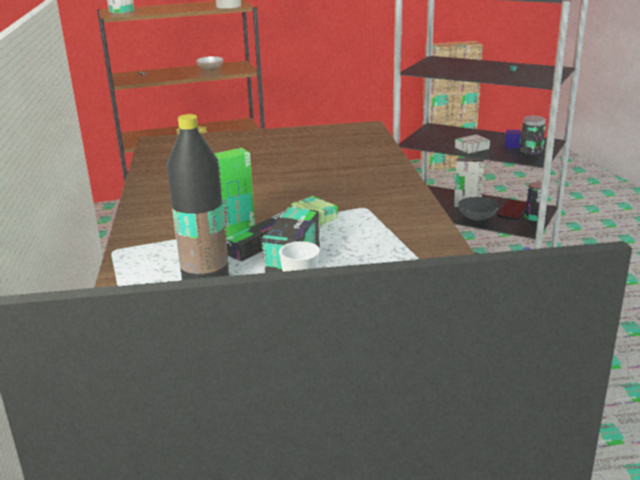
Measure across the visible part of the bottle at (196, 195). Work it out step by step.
Actual size ≈ 8.4 cm
Edge pixels: (171, 198), (221, 194)
Apparent size = √((221 − 171)² + (198 − 194)²) = 50 px
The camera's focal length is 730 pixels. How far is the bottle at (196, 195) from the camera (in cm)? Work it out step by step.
Distance = focal length × actual size / apparent size = 730 × 8.4 / 50 = 122.6 cm
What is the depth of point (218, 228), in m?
1.276
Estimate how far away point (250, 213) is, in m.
1.493
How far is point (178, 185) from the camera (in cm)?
122.4
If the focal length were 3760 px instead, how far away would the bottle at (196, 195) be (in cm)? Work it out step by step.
Distance = focal length × actual size / apparent size = 3760 × 8.4 / 50 = 631.7 cm
